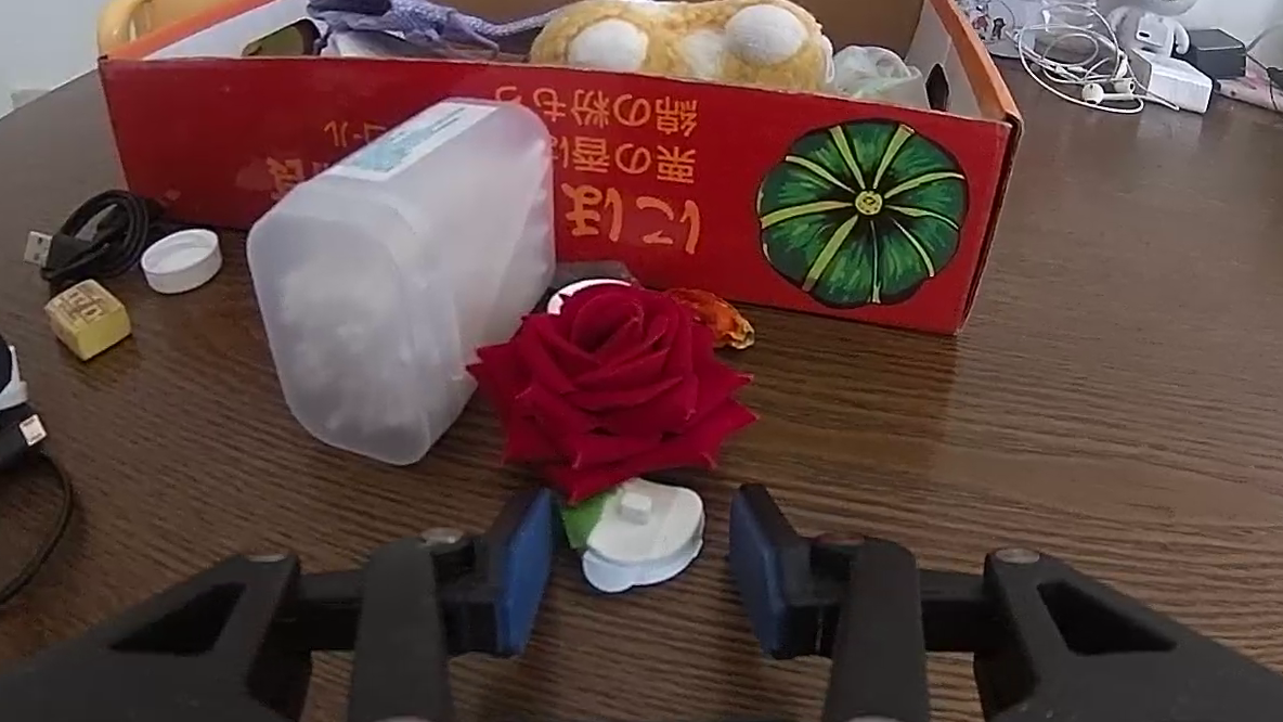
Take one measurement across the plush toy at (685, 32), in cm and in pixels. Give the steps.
Real span ≈ 9.3 cm
Opposite edges: (550, 18), (832, 49)
Span in the image = √((832 - 550)² + (49 - 18)²) = 284 px
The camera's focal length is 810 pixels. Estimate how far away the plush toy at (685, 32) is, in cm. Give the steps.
Depth = focal length · real span / span in the image = 810 · 9.3 / 284 = 26.5 cm
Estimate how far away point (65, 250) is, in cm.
24.8
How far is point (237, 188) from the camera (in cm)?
26.9
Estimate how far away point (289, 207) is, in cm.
16.0
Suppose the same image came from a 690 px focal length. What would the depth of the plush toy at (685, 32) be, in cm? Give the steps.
Depth = focal length · real span / span in the image = 690 · 9.3 / 284 = 22.6 cm
